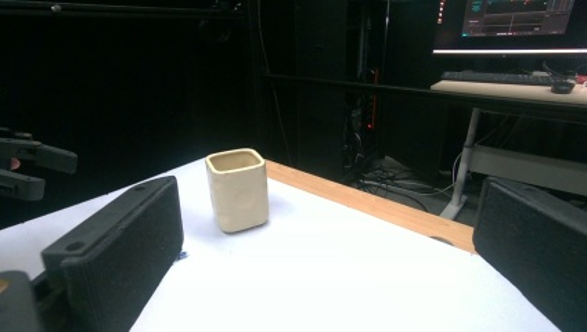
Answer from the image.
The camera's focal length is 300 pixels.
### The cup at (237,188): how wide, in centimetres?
8

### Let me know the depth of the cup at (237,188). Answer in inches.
17

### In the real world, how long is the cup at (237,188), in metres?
0.13

